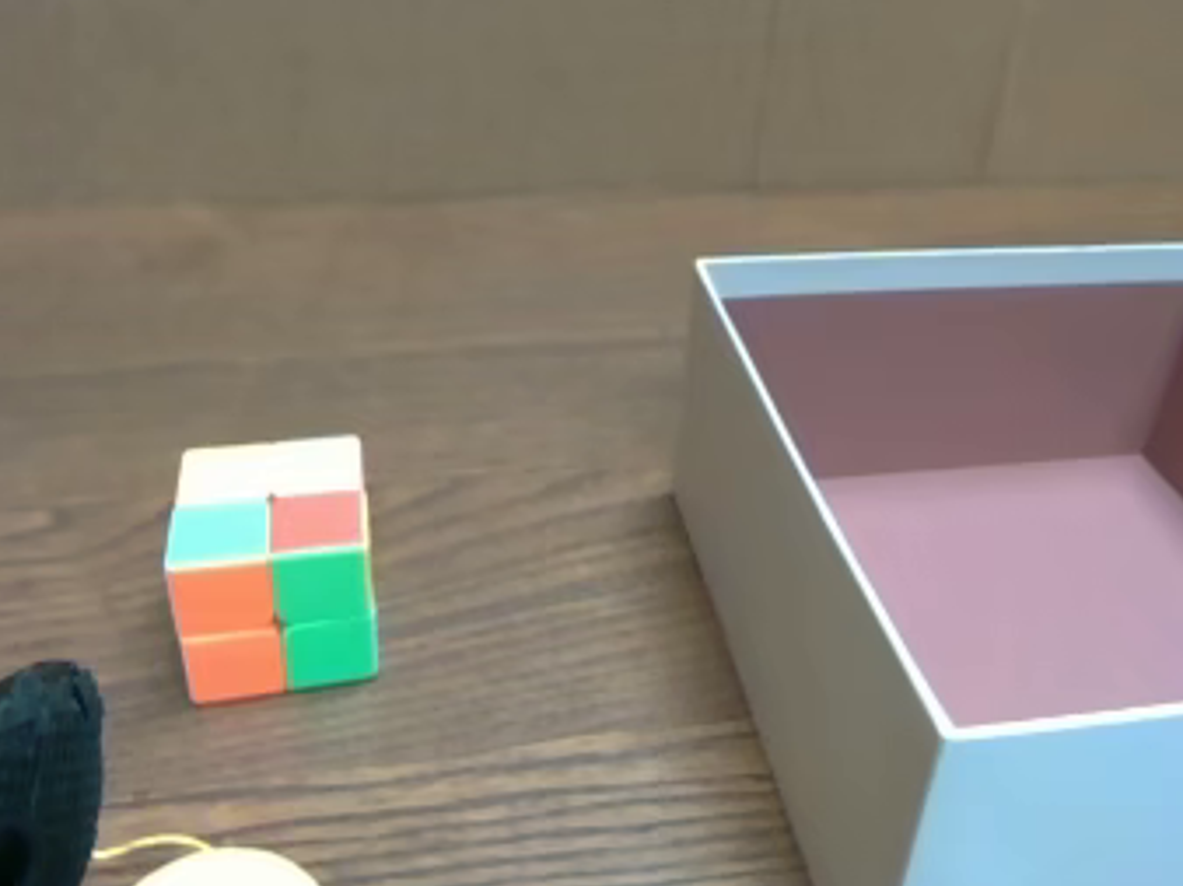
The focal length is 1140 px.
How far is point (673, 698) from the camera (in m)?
0.32
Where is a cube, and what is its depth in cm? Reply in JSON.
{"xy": [274, 597], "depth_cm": 29.0}
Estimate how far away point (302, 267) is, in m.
0.53
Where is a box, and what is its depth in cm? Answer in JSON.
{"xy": [1072, 495], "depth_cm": 41.6}
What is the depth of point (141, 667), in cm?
31.5
